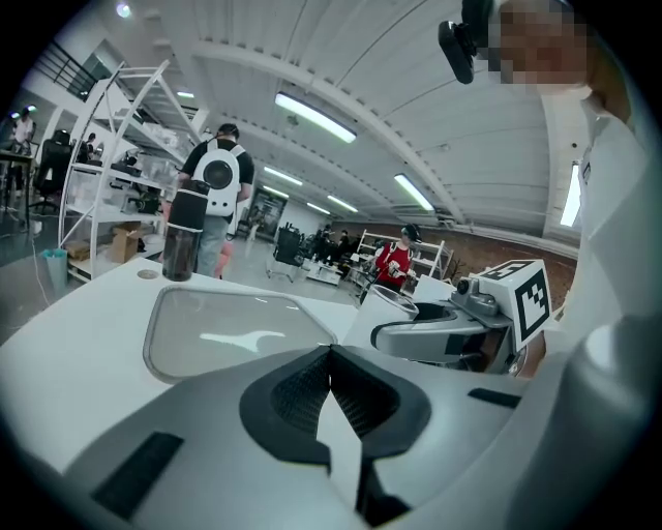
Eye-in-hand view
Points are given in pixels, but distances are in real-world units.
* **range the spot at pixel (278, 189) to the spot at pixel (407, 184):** 13.4 feet
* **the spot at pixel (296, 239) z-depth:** 10.4 feet
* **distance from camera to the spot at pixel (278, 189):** 15.9 feet
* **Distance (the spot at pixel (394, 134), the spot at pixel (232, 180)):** 7.5 feet
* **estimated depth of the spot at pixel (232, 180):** 2.7 feet
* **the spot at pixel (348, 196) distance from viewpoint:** 16.2 feet
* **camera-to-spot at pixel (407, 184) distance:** 8.1 feet
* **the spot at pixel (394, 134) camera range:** 5.9 feet
